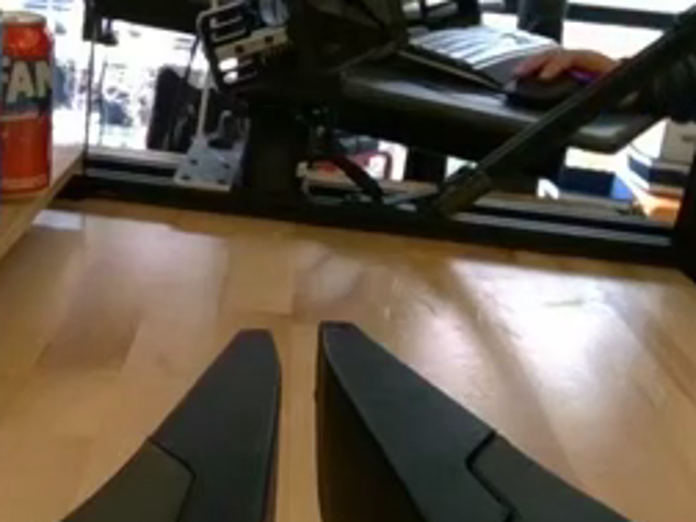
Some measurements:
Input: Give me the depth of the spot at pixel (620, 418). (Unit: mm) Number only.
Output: 536
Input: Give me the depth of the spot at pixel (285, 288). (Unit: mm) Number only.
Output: 625
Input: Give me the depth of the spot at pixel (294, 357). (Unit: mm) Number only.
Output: 98
